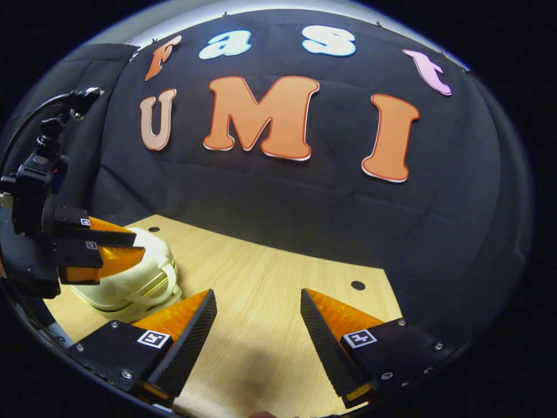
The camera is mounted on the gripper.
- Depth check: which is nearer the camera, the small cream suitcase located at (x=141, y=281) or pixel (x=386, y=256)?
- the small cream suitcase located at (x=141, y=281)
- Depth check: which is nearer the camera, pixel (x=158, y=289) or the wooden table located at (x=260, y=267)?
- pixel (x=158, y=289)
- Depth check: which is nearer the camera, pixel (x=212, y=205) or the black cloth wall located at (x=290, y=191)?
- the black cloth wall located at (x=290, y=191)
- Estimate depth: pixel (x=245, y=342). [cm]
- 29.3 cm
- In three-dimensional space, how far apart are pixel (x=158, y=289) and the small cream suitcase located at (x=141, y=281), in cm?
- 5.3 cm
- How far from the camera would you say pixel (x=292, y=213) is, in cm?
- 62.7 cm
